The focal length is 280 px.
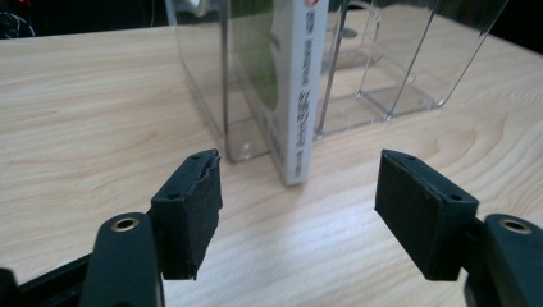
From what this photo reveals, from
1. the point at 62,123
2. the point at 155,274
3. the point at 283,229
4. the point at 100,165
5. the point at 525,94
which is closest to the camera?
the point at 155,274

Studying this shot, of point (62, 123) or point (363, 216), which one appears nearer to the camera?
point (363, 216)

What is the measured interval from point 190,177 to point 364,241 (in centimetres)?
13.0

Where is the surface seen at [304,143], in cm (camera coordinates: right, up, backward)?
(2.0, 0.6, -16.9)

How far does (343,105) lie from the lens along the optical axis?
0.28 metres

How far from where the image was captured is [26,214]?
16.7 centimetres

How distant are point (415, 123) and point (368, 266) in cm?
16.5

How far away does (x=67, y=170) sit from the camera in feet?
0.64

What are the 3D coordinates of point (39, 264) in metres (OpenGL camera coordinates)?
(-0.124, -0.059, -0.147)

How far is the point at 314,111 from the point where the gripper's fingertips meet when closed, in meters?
0.05

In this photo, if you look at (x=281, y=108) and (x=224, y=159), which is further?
(x=224, y=159)

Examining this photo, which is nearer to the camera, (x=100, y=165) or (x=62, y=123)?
(x=100, y=165)

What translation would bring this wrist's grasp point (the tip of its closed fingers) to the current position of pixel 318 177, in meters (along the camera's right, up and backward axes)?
(0.025, -0.010, -0.094)

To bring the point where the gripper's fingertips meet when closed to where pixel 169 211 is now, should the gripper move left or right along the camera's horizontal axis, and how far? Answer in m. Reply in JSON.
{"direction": "left", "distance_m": 0.035}

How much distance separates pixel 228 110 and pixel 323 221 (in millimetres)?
94

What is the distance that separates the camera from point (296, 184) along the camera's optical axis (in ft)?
0.66

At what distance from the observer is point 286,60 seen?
0.14 meters

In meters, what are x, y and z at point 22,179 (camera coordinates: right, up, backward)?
(-0.168, -0.017, -0.186)

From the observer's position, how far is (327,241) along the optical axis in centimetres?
17.0

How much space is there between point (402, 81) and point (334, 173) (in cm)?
10.3

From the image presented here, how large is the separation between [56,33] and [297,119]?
190.9 cm

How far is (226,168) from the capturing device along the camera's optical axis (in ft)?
0.68

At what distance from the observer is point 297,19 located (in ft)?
0.40

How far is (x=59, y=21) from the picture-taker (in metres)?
1.52

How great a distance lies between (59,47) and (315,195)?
346 mm

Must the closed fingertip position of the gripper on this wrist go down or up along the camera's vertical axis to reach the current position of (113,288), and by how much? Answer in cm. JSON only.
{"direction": "down", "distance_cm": 1.6}

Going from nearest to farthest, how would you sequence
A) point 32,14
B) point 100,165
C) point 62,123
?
point 100,165
point 62,123
point 32,14
